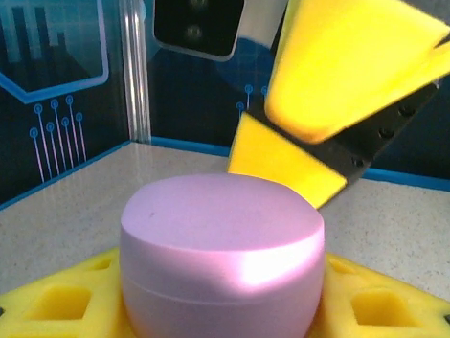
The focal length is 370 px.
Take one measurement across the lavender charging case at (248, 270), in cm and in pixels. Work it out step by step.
Actual size ≈ 3.4 cm
Opposite edges: (121, 270), (324, 270)
Size in the image = 324 - 121 = 203 px
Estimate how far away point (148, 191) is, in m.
0.08
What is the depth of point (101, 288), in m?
0.07
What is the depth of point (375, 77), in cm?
8.1
